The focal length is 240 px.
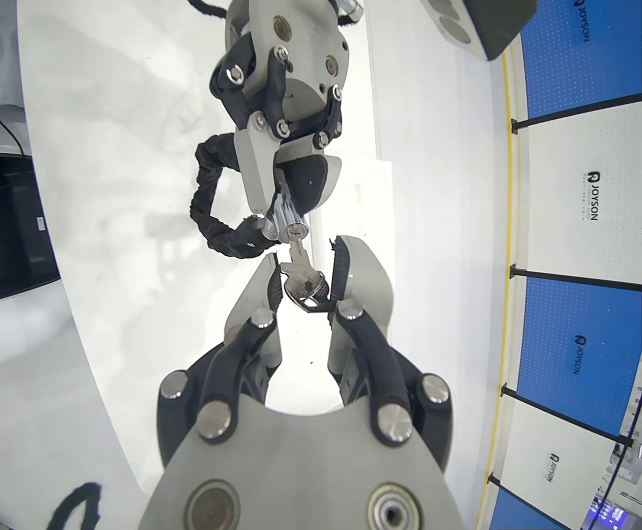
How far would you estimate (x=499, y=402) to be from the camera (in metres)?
2.782

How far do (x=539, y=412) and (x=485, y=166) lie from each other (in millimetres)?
2738

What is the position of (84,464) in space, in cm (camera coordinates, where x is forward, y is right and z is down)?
(83.1, -89.0, 79.3)

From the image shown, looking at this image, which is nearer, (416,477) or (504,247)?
(416,477)

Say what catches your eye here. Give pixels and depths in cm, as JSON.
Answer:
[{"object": "silver key", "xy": [301, 280], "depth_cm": 12.7}]

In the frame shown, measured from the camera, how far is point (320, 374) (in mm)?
555

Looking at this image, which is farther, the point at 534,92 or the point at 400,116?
the point at 534,92

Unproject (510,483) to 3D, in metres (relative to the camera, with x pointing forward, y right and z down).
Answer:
(2.779, 2.586, 2.915)

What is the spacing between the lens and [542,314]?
227.9 cm

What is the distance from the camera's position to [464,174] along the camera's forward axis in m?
1.872

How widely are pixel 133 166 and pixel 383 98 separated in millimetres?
1463

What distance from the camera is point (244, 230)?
17.3 centimetres

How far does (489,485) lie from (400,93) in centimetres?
486.9

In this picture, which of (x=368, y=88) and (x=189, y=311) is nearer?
(x=189, y=311)

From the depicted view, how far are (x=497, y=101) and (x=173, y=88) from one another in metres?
2.873

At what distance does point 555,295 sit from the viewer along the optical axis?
2.159 metres

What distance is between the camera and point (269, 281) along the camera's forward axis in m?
0.107

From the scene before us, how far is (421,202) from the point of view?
5.298ft
